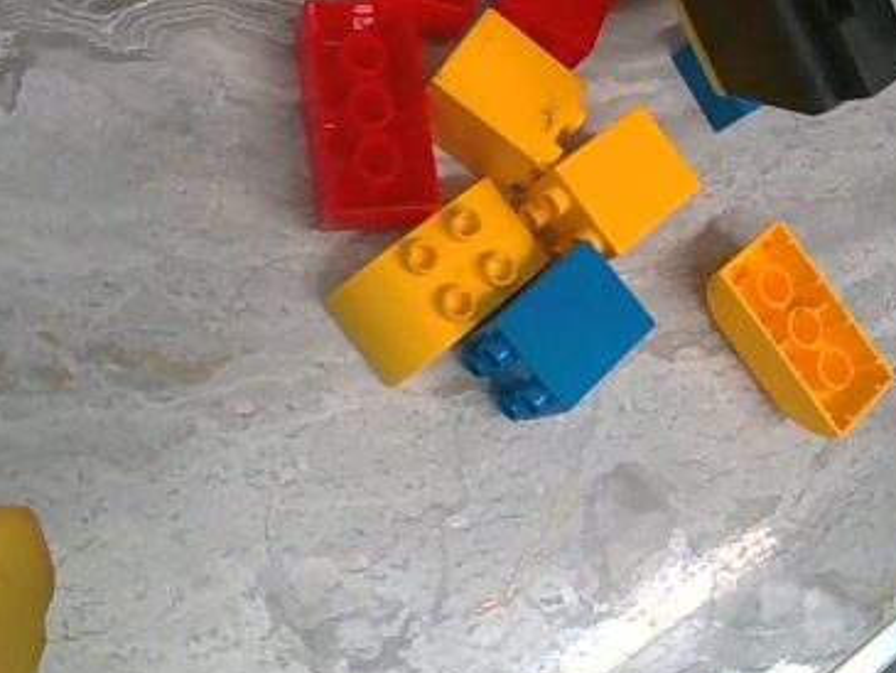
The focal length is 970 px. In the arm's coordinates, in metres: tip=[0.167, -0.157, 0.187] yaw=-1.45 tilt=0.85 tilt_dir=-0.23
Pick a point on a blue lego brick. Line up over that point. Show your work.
Blue lego brick: at (575, 322)
Going straight down, the gripper lands at: (281, 540)
Error right in the image ≈ 0.071 m
Error up in the image ≈ 0.057 m
Image right, in the arm's axes = (cos(yaw), sin(yaw)) = (cos(-1.45), sin(-1.45)) = (0.121, -0.993)
Image up, in the arm's axes = (-sin(yaw), cos(yaw)) = (0.993, 0.121)
Move = error right × image right + error up × image up = 0.071 × (0.121, -0.993) + 0.057 × (0.993, 0.121) = (0.065, -0.064) m
Target = tip + move = (0.167, -0.157) + (0.065, -0.064) = (0.232, -0.221) m
Length of the move = √(0.065² + (-0.064)²) = 0.091 m
Lined up to begin with (within 0.02 m)? 0.091 ≥ 0.02, so no
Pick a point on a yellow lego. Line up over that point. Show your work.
Yellow lego: at (781, 315)
Going straight down, the gripper lands at: (281, 540)
Error right in the image ≈ 0.149 m
Error up in the image ≈ 0.068 m
Image right, in the arm's axes = (cos(yaw), sin(yaw)) = (cos(-1.45), sin(-1.45)) = (0.121, -0.993)
Image up, in the arm's axes = (-sin(yaw), cos(yaw)) = (0.993, 0.121)
Move = error right × image right + error up × image up = 0.149 × (0.121, -0.993) + 0.068 × (0.993, 0.121) = (0.086, -0.140) m
Target = tip + move = (0.167, -0.157) + (0.086, -0.140) = (0.253, -0.297) m
Length of the move = √(0.086² + (-0.140)²) = 0.164 m
Lined up to begin with (within 0.02 m)? 0.164 ≥ 0.02, so no
